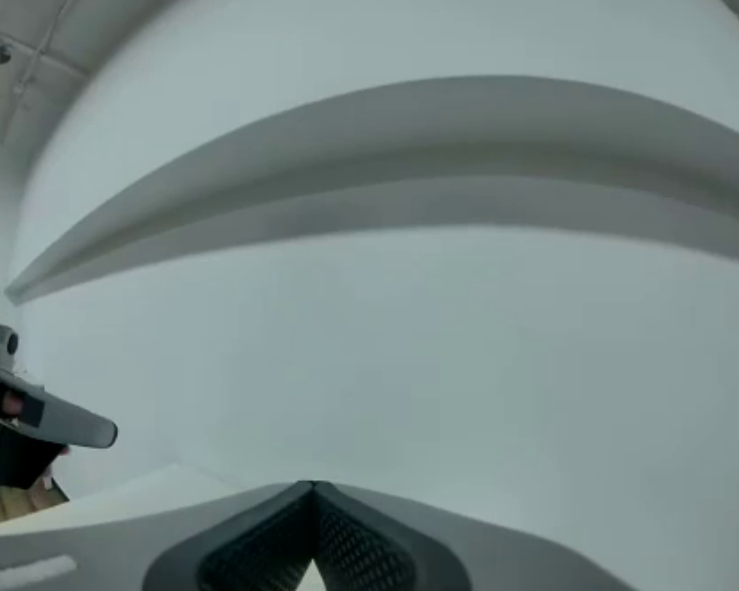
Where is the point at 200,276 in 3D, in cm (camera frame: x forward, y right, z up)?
(60.3, -42.2, 6.2)

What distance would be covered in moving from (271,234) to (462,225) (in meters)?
0.382

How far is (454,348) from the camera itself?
43.6 cm

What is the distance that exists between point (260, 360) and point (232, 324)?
0.114 metres

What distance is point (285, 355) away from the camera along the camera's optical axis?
50.3 centimetres

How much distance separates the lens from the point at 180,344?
58.2 cm

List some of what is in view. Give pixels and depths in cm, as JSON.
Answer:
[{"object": "pale wall", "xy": [469, 312], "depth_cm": 44.2}]

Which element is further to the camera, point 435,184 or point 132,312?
point 132,312

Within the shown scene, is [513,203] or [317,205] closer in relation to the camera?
[513,203]

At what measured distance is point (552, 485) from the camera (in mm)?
347

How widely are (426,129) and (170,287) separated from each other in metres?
0.724

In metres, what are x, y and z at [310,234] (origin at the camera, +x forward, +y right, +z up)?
(0.541, -0.116, 0.127)

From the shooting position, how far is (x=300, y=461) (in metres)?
0.450

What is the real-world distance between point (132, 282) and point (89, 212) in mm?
307

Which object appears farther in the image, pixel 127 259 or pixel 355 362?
pixel 127 259

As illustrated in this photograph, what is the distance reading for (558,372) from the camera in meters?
0.390

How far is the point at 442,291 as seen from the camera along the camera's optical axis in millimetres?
460

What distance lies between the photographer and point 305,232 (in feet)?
1.790
